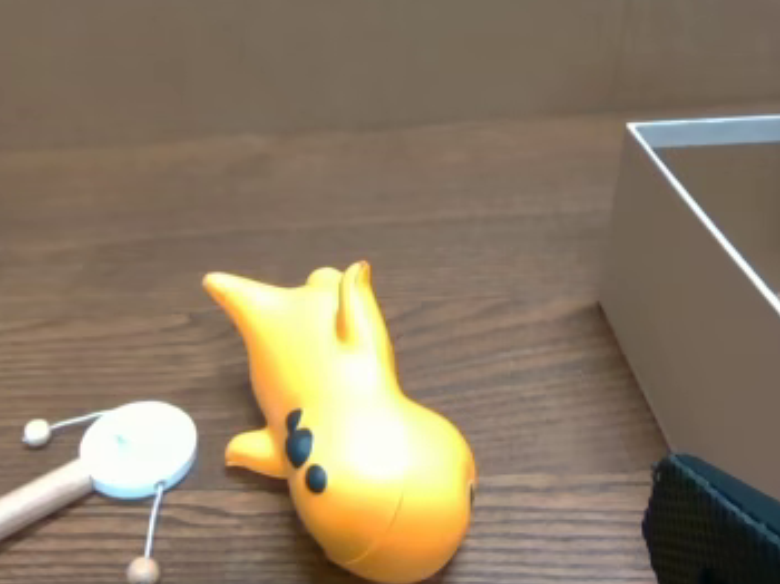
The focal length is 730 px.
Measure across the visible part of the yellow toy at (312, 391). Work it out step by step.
True size ≈ 13.7 cm
Endpoints: (251, 281), (418, 581)
Size in the image = √((418 − 251)² + (581 − 281)²) = 343 px
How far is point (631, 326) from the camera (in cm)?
33.6
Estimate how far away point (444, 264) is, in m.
0.43
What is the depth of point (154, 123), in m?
0.61
